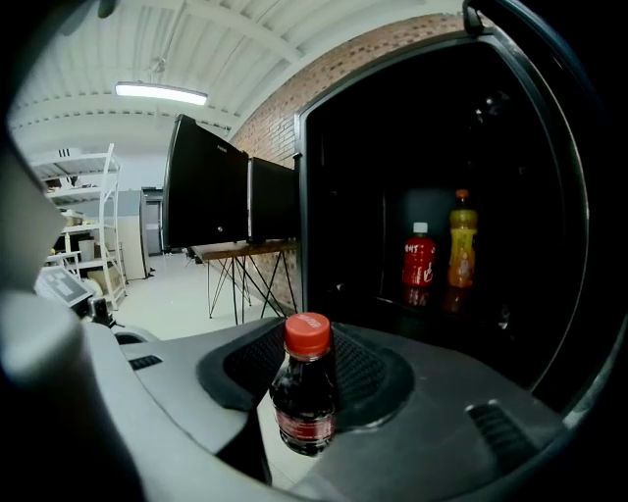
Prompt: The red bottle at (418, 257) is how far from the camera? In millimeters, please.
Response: 273 millimeters

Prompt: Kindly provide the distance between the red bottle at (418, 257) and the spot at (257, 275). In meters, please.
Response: 1.685 meters

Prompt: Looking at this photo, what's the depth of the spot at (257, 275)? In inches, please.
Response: 66.0 inches

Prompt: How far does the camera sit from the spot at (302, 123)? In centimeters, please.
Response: 23.4 centimeters

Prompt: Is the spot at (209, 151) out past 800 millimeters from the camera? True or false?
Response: False

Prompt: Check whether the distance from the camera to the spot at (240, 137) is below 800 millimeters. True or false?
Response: False

